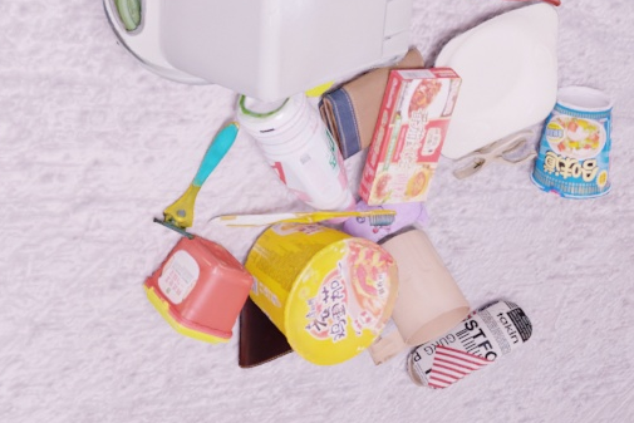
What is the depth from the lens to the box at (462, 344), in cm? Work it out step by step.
Opposite edges: (415, 380), (524, 311)
True span across the view: about 16.3 cm
Span in pixels = sqrt((524 - 415)^2 + (380 - 311)^2) = 129 px
Focal length: about 1150 px
Depth = focal length * true span / span in pixels = 1150 * 16.3 / 129 = 145.3 cm
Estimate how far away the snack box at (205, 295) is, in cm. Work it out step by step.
Opposite edges: (151, 273), (229, 339)
True span across the view: about 10.2 cm
Span in pixels = sqrt((229 - 151)^2 + (339 - 273)^2) = 102 px
Depth = focal length * true span / span in pixels = 1150 * 10.2 / 102 = 115.0 cm
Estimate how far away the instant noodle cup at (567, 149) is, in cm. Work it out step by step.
Opposite edges: (571, 86), (571, 198)
True span across the view: about 13.0 cm
Span in pixels = 198 - 86 = 112 px
Depth = focal length * true span / span in pixels = 1150 * 13.0 / 112 = 133.5 cm
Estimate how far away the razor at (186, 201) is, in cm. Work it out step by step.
Opposite edges: (238, 126), (165, 226)
True span across the view: about 11.9 cm
Span in pixels = sqrt((238 - 165)^2 + (226 - 126)^2) = 124 px
Depth = focal length * true span / span in pixels = 1150 * 11.9 / 124 = 110.4 cm
